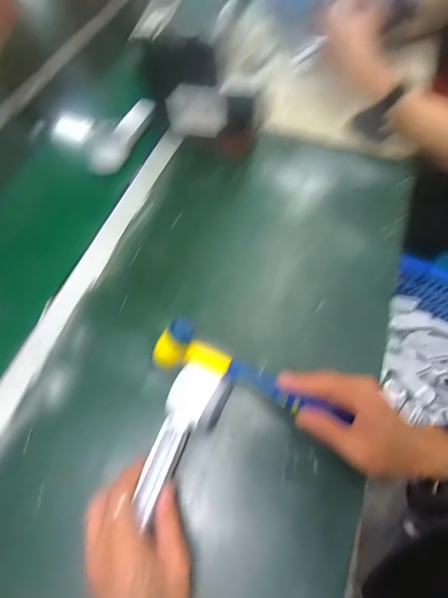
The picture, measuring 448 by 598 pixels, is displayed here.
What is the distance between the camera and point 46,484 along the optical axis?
0.378 metres

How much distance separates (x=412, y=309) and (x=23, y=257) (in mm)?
968

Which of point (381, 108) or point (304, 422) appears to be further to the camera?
point (381, 108)

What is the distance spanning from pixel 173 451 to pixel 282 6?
3.212 ft

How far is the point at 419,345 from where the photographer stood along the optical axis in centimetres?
94.1

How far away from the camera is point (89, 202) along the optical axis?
0.613 metres

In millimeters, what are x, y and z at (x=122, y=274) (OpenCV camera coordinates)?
(-145, -34, 491)

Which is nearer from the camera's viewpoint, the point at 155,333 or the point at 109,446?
the point at 109,446

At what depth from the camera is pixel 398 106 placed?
55.9 centimetres

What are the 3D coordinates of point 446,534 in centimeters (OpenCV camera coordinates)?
(32.4, 34.1, 50.1)

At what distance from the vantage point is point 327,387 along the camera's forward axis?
34.2 centimetres

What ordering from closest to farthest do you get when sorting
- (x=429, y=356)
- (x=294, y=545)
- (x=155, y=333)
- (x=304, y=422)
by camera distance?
(x=304, y=422) < (x=294, y=545) < (x=155, y=333) < (x=429, y=356)

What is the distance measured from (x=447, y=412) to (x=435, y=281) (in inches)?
12.94

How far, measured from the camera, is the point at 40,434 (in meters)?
0.392

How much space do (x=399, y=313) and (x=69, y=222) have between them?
0.884m

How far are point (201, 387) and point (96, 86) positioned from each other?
3.612ft

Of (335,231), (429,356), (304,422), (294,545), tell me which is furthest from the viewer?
(429,356)

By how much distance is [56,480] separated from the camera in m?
0.385

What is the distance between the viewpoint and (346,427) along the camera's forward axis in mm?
333

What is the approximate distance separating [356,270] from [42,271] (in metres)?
0.531

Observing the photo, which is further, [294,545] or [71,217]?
[71,217]

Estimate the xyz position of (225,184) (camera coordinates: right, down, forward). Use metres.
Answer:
(0.002, -0.197, 0.594)

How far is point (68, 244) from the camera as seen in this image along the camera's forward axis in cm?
61.4
